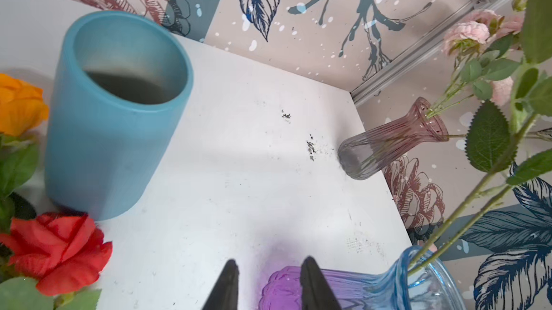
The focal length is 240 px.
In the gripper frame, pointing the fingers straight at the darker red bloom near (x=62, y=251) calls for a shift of 177mm to the left and 93mm down.
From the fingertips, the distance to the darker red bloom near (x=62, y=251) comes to 217mm.
